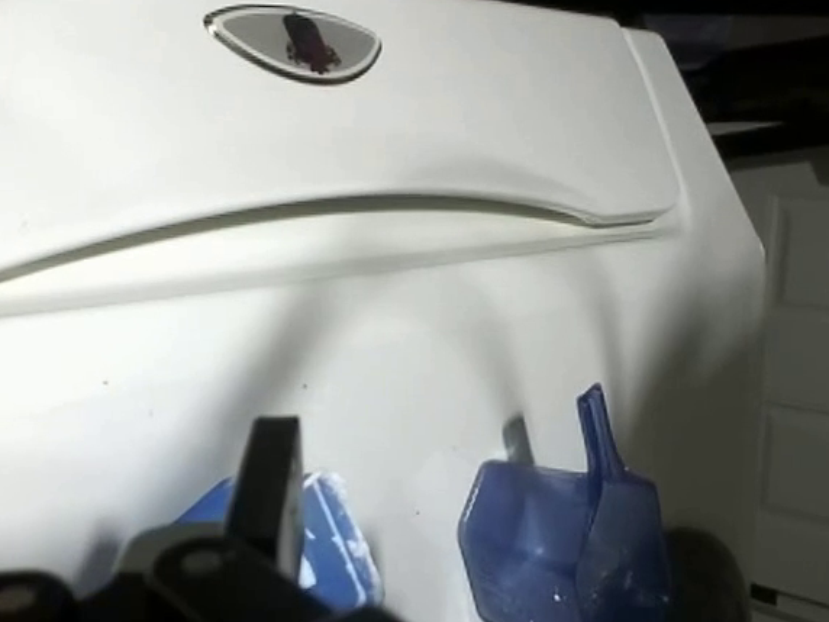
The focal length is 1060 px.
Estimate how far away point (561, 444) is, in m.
0.508
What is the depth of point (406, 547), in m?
0.432
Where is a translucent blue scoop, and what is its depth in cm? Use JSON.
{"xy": [563, 529], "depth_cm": 42.7}
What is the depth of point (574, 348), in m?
0.518
